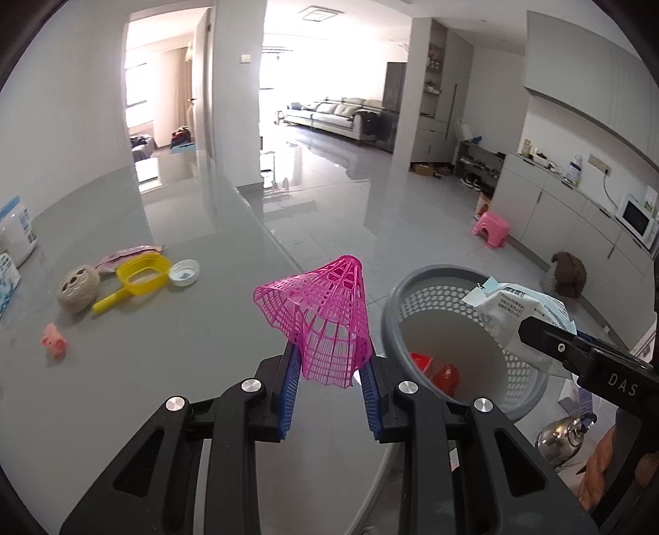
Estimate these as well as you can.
distance camera to the grey perforated bin near x=531, y=395: 20 cm
distance camera to the pink stool near x=491, y=229: 182 cm
distance camera to the pink plastic shuttlecock near x=325, y=317: 9 cm
distance camera to pixel x=399, y=224: 197 cm
